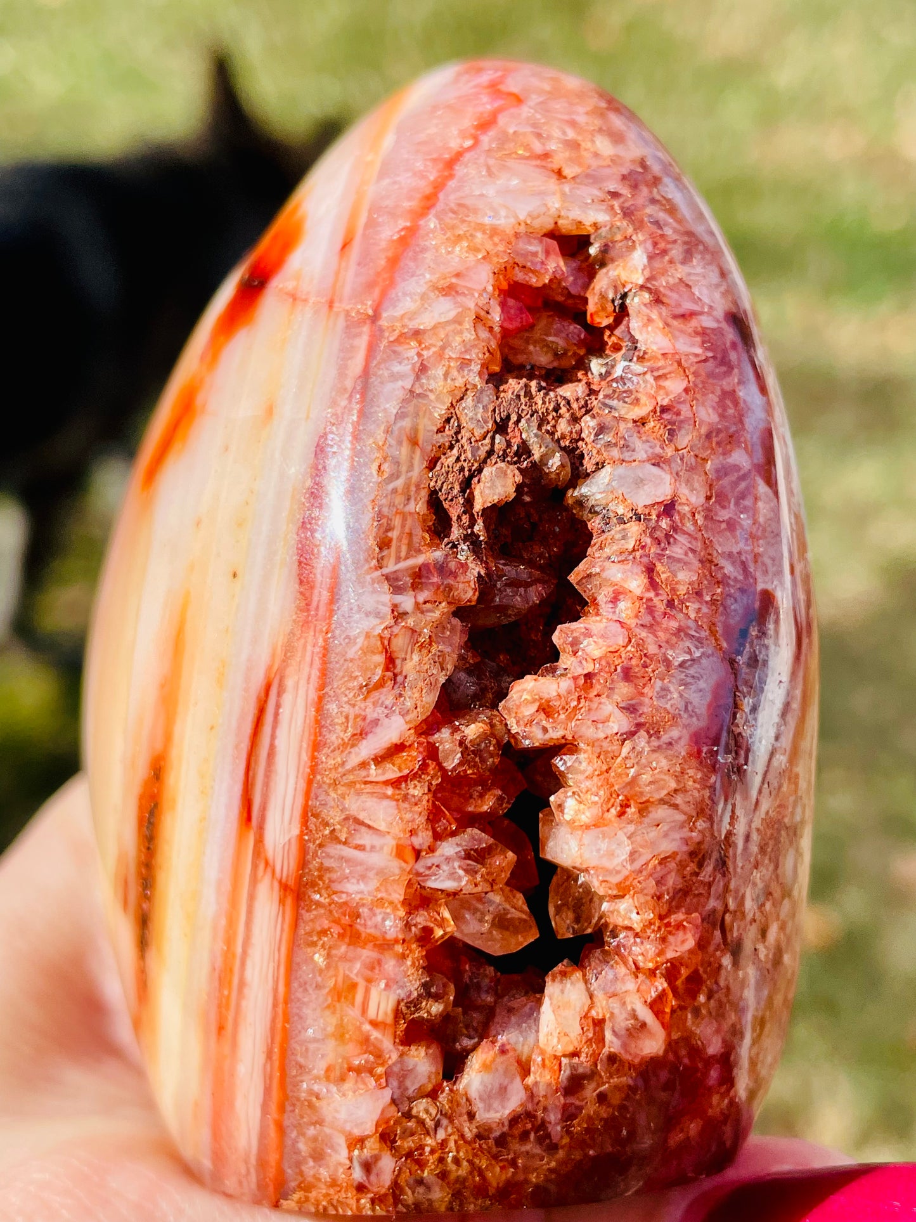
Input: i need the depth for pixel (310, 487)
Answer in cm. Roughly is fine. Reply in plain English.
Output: The z-distance from the camera to pixel (310, 487) is 13 centimetres.
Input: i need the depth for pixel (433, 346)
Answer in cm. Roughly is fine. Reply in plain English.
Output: The z-distance from the camera to pixel (433, 346) is 13 centimetres.
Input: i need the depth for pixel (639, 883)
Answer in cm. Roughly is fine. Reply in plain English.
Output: The z-distance from the camera to pixel (639, 883) is 13 centimetres.
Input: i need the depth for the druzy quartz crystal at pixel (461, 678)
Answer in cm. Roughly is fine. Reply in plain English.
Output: The z-distance from the camera to the druzy quartz crystal at pixel (461, 678) is 13 centimetres.
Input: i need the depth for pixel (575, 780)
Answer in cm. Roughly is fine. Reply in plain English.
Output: The z-distance from the camera to pixel (575, 780) is 13 centimetres.
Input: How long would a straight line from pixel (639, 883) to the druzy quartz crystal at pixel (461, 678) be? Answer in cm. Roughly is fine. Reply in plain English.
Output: A string stretched from pixel (639, 883) to the druzy quartz crystal at pixel (461, 678) would measure 2 centimetres.
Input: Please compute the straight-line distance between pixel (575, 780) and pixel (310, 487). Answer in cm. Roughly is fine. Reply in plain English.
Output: Straight-line distance, pixel (575, 780) to pixel (310, 487): 3 centimetres.
